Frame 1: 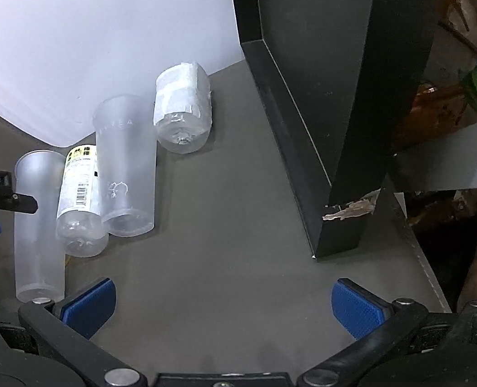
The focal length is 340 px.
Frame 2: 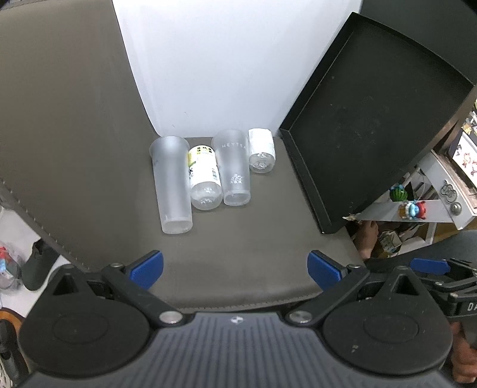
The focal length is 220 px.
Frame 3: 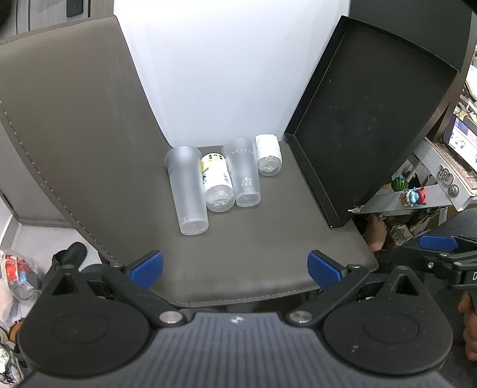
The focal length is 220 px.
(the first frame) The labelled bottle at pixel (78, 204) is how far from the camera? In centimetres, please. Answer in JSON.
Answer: {"estimate_cm": 29.3}
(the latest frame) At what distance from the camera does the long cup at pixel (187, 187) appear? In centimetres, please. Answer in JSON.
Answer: {"estimate_cm": 40.7}
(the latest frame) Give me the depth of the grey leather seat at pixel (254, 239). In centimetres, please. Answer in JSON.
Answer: {"estimate_cm": 41.7}
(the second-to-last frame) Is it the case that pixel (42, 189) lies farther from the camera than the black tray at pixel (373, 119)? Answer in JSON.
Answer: {"estimate": false}
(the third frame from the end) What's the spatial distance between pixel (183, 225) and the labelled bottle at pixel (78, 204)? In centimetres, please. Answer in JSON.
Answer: {"estimate_cm": 10.3}
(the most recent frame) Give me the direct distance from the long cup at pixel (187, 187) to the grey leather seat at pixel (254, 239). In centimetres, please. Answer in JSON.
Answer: {"estimate_cm": 15.7}
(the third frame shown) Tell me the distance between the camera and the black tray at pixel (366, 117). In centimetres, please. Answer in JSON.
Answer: {"estimate_cm": 33.8}
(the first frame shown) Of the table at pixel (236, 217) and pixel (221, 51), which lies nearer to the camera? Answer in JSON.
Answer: {"estimate": "table at pixel (236, 217)"}
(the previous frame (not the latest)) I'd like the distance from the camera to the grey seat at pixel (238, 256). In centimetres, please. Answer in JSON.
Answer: {"estimate_cm": 36.9}
